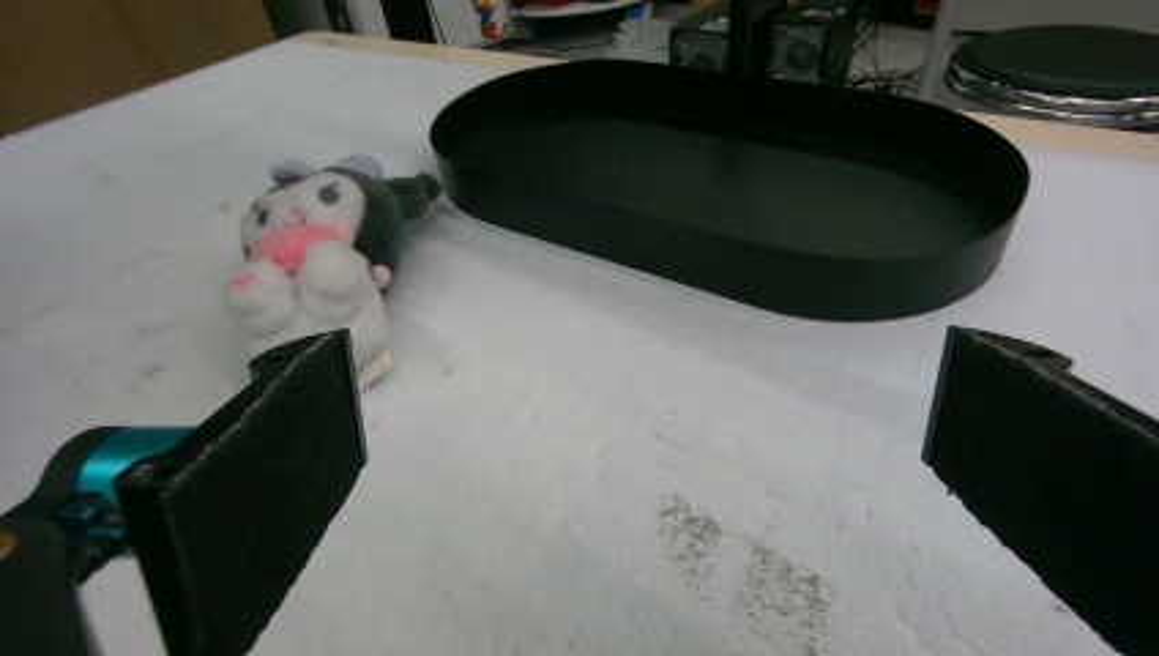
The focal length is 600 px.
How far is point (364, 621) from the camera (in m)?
0.157
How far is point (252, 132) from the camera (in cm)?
44.3
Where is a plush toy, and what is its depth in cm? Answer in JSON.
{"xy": [323, 225], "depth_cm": 22.6}
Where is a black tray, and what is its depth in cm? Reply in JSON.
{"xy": [815, 198], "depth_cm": 29.0}
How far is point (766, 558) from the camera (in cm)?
15.9
